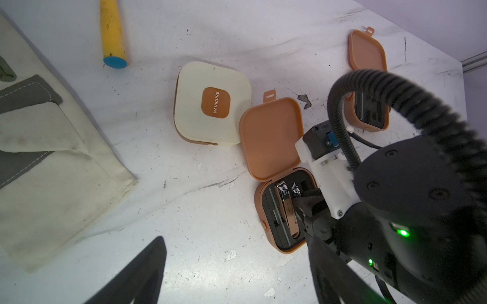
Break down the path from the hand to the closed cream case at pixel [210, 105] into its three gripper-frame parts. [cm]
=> left 4.1 cm; up 3.2 cm; forward 17.9 cm
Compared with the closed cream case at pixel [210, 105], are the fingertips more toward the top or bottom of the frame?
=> bottom
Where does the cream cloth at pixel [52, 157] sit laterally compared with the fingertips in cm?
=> left 21.6 cm
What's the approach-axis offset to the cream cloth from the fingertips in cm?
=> 11.0 cm
